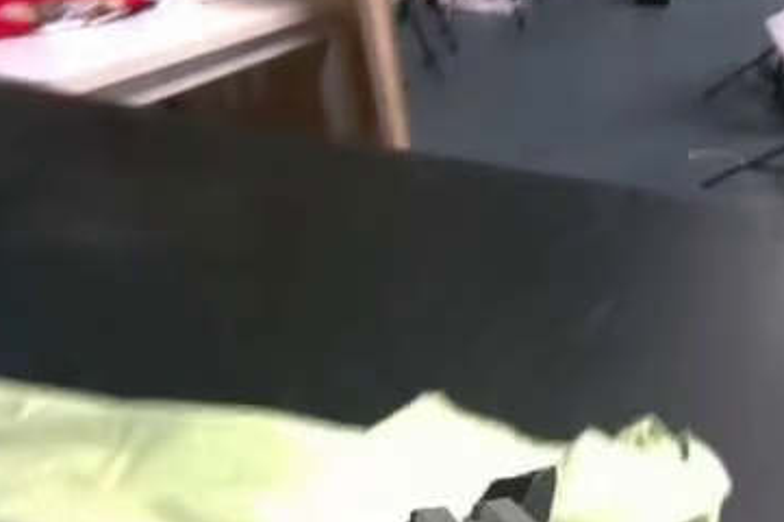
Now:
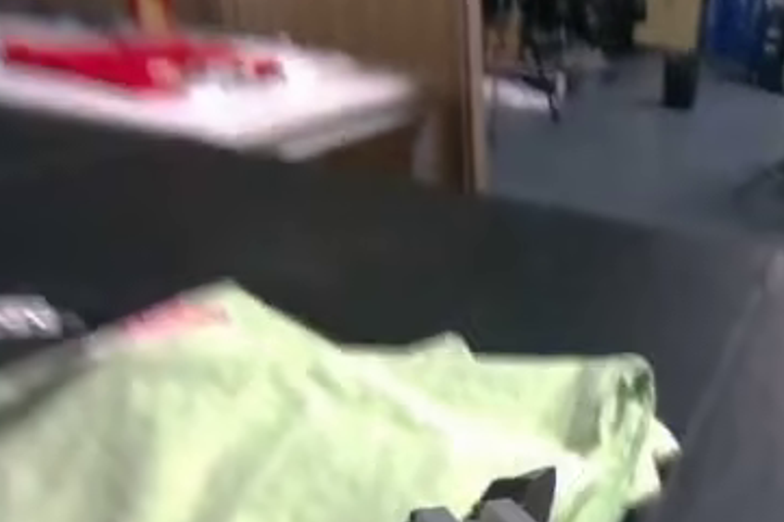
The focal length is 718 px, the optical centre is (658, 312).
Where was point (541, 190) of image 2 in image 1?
[502, 103]
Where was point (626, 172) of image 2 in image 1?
[592, 80]
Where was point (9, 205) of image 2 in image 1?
out of view
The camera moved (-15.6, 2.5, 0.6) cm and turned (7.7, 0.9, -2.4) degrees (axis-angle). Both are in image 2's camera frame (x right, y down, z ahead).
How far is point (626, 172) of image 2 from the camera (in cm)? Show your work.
Same point in image 1: (592, 80)
Lens distortion: small
With the camera's turn undone = (592, 80) rotated by (-7.7, -0.9, 2.4) degrees = (590, 180)
Parallax in x = 590 - 626 = -36 px
Pixels from centre = 590 - 658 = -68 px
Depth = (focal length * move right - pixels from centre * move ahead) / parallax = (718 * (-15.6) - (-68) * 0.6) / (-36) = (-11200.8 - (-40.8)) / (-36) = -11160 / (-36) = 310.0 cm
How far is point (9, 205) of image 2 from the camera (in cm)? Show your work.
Same point in image 1: out of view, so can't triangulate
Estimated depth ≈ 41.3 cm
